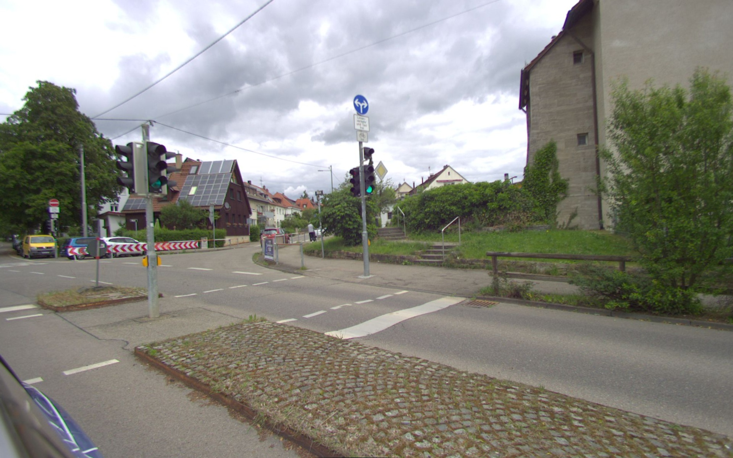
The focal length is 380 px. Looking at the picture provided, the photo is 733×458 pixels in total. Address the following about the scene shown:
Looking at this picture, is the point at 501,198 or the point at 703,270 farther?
the point at 501,198

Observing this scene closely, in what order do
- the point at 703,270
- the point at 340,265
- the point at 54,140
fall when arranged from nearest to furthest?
1. the point at 703,270
2. the point at 340,265
3. the point at 54,140

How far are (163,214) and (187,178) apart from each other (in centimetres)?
773

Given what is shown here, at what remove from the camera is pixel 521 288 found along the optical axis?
8.48 m

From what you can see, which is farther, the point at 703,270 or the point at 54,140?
the point at 54,140

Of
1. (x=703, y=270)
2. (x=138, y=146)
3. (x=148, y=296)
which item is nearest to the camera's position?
(x=703, y=270)

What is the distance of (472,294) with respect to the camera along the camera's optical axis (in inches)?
328

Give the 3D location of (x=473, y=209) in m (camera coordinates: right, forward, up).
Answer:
(4.59, 15.51, 0.72)

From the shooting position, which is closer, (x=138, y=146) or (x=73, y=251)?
(x=138, y=146)

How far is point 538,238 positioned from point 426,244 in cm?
378

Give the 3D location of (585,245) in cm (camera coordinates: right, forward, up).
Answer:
(668, 1133, -51)

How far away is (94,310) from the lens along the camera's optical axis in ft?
25.2

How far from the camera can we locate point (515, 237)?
13842 mm

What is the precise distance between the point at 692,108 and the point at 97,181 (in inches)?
1987

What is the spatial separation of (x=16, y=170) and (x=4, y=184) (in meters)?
1.95

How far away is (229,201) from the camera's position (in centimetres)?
4136

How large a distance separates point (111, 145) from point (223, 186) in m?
18.2

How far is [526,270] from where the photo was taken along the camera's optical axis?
10.4 m

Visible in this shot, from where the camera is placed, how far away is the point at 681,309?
5.77m

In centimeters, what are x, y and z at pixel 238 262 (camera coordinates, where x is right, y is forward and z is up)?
(-636, 1984, -174)

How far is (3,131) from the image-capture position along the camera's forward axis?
38.7 m

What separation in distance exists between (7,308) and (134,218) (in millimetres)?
34131

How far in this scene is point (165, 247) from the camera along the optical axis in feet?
97.7
